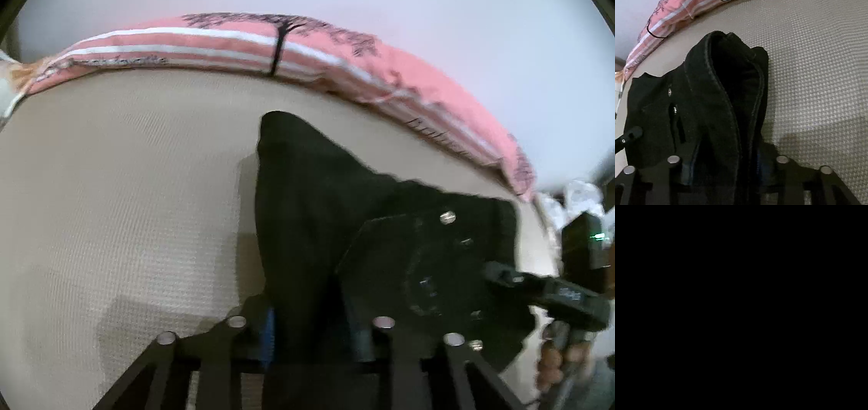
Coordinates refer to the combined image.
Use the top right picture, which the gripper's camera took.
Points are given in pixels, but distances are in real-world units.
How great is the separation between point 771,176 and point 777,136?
47mm

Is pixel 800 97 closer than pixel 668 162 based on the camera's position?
No

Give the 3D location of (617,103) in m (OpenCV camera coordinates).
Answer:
(-0.526, 0.017, 0.489)

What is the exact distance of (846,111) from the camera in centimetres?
9.2

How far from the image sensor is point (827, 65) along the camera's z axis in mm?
108

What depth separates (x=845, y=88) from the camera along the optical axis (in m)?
0.096

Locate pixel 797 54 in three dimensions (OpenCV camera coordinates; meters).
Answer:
(0.052, -0.043, 0.127)

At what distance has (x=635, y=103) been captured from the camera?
0.214 m

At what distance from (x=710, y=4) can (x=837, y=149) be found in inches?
10.02

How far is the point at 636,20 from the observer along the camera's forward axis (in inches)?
17.73

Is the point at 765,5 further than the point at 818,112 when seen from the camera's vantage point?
Yes

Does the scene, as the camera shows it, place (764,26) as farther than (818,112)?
Yes

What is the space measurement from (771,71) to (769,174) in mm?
92

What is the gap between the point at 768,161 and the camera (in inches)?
3.25

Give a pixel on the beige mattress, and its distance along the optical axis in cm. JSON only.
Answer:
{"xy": [838, 78], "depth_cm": 10.1}

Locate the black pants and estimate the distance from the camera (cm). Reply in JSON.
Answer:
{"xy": [718, 97], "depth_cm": 8.6}

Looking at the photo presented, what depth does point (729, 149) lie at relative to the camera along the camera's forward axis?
94mm

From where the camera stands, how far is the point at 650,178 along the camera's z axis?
0.210ft

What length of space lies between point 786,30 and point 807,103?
8.0 cm
